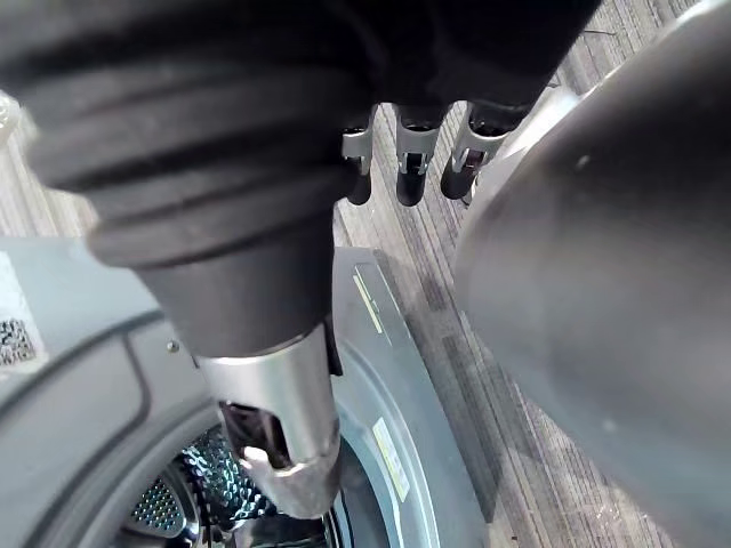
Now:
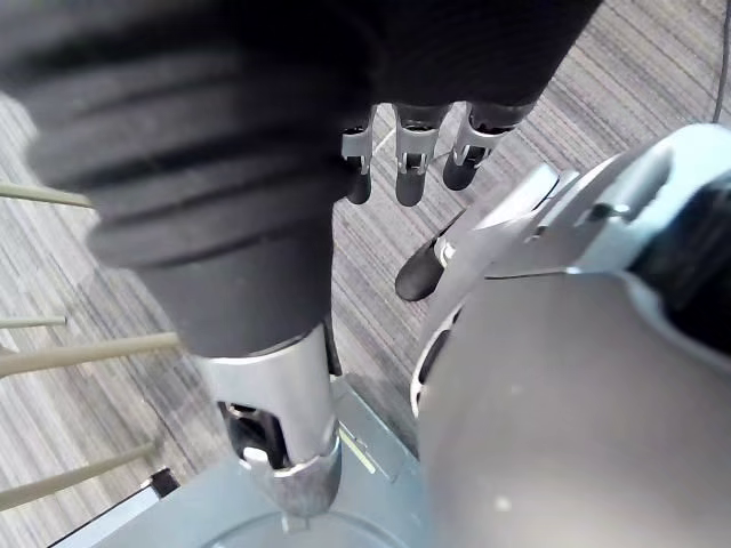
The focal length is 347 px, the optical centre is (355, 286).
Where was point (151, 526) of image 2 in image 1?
hidden
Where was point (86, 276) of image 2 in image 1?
hidden
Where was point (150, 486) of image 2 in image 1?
hidden
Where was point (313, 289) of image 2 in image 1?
on the gripper
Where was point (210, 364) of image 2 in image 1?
on the gripper
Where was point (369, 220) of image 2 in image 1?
hidden
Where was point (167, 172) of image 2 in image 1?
on the gripper
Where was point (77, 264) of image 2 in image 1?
hidden
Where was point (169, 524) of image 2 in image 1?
hidden
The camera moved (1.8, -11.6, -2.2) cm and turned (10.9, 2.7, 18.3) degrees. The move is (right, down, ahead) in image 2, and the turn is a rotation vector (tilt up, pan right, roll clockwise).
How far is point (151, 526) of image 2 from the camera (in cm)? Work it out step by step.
Same point in image 1: hidden, so can't triangulate
Depth by eye ≈ 27.1 cm
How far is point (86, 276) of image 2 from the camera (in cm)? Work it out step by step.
Same point in image 1: hidden, so can't triangulate
Depth by eye ≈ 86.4 cm
